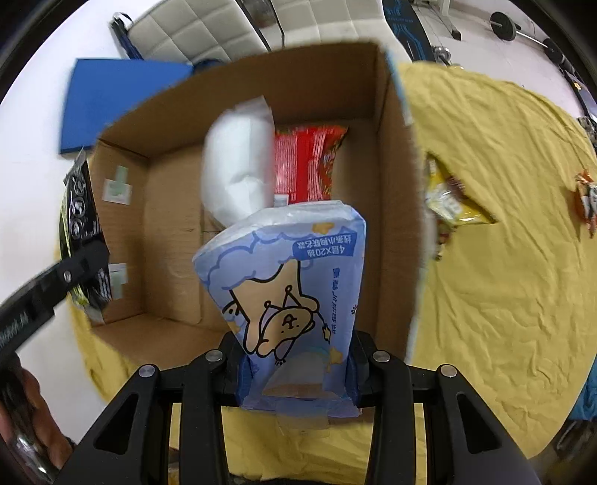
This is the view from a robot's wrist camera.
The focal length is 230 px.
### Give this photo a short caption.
Gripper holding a light blue pack over a cardboard box

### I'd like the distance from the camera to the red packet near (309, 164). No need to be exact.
19 cm

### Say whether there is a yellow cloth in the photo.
Yes, a yellow cloth is spread out in the photo.

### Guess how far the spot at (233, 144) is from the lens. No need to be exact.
16 cm

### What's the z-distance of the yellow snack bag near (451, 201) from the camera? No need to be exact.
15 cm

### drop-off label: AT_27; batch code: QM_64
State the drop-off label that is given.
The drop-off label is AT_27.

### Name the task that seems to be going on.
Moving packs into or out of a cardboard box

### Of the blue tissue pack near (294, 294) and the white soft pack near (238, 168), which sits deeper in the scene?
The white soft pack

